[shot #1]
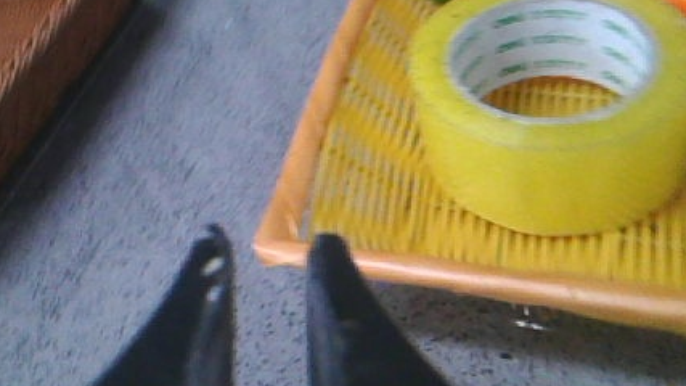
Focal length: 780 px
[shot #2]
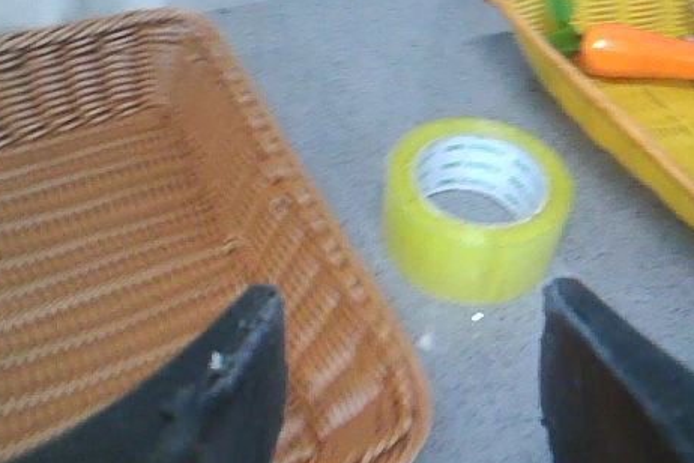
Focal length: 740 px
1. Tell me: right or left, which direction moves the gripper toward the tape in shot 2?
right
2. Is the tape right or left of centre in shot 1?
right
